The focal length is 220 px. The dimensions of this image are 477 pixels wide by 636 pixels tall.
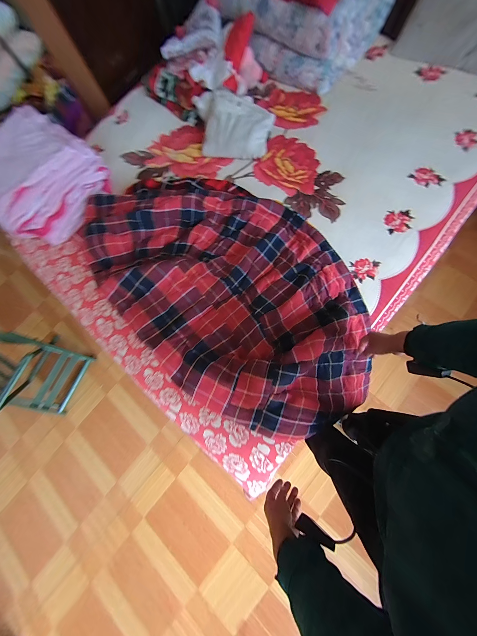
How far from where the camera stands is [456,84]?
940 millimetres

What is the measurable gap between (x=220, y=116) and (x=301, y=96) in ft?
1.375

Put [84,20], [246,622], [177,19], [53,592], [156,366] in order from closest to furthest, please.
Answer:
[156,366] < [246,622] < [53,592] < [84,20] < [177,19]

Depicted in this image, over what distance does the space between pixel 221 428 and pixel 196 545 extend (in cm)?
75.3

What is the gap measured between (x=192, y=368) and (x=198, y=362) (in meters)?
0.027

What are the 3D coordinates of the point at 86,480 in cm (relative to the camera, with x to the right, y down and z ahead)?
(-77.3, 83.0, 112.3)

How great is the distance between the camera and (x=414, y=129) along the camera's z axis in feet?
3.306

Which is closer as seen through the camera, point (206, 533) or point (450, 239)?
point (450, 239)

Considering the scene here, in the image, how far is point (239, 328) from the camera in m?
0.740

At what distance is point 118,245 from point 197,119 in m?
0.736

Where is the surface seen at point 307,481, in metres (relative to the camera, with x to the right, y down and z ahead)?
(0.328, 0.779, 1.049)

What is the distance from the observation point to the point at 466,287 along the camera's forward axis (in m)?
1.141

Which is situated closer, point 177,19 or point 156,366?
point 156,366

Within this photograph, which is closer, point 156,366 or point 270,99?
point 156,366

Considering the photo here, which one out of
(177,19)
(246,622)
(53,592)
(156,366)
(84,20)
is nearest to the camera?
(156,366)

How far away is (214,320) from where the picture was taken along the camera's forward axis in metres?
0.760

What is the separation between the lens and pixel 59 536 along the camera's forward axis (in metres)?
1.069

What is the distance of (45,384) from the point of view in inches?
46.95

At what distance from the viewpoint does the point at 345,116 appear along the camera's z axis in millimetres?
1028

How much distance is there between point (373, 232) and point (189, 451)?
130.8 centimetres

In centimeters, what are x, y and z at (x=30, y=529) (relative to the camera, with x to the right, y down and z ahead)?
(-102.2, 104.0, 108.3)

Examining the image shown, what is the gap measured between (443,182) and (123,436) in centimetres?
184.3

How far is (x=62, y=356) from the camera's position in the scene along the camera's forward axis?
3.944ft
